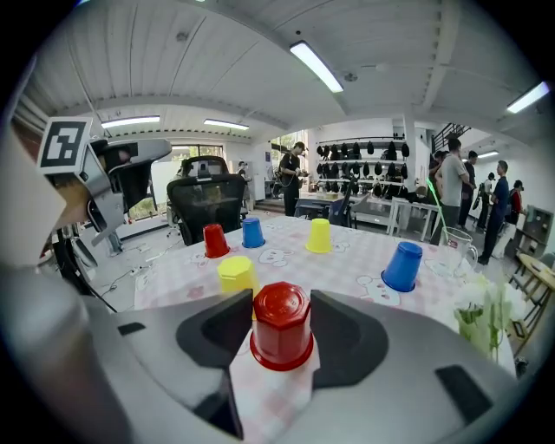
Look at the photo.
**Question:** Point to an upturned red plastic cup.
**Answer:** [282, 334]

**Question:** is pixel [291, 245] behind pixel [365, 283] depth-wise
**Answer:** Yes

